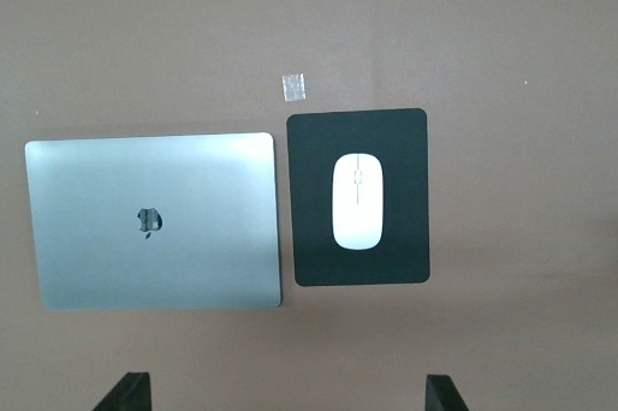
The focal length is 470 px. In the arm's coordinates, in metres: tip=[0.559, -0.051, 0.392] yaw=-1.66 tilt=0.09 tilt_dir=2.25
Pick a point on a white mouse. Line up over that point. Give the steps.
White mouse: at (356, 201)
Spot straight below the gripper: (332, 211)
Offset right in the picture ≈ 0.028 m
Offset up in the picture ≈ 0.012 m
Picture right, in the arm's axes = (cos(yaw), sin(yaw)) = (cos(-1.66), sin(-1.66)) = (-0.089, -0.996)
Picture up, in the arm's axes = (-sin(yaw), cos(yaw)) = (0.996, -0.089)
Move = offset right × picture right + offset up × picture up = 0.028 × (-0.089, -0.996) + 0.012 × (0.996, -0.089) = (0.009, -0.029) m
Goal = tip + move = (0.559, -0.051) + (0.009, -0.029) = (0.568, -0.080) m
Distance to move = √(0.009² + (-0.029)²) = 0.030 m
Lined up before the move (within 0.02 m)? 0.030 ≥ 0.02, so no
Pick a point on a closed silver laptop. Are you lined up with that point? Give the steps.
Closed silver laptop: at (153, 221)
Spot straight below the gripper: (332, 211)
Offset right in the picture ≈ -0.216 m
Offset up in the picture ≈ -0.010 m
Picture right, in the arm's axes = (cos(yaw), sin(yaw)) = (cos(-1.66), sin(-1.66)) = (-0.089, -0.996)
Picture up, in the arm's axes = (-sin(yaw), cos(yaw)) = (0.996, -0.089)
Move = offset right × picture right + offset up × picture up = -0.216 × (-0.089, -0.996) + (-0.010) × (0.996, -0.089) = (0.009, 0.216) m
Goal = tip + move = (0.559, -0.051) + (0.009, 0.216) = (0.568, 0.165) m
Distance to move = √(0.009² + 0.216²) = 0.216 m
Lined up (within 0.02 m)? 0.216 ≥ 0.02, so no
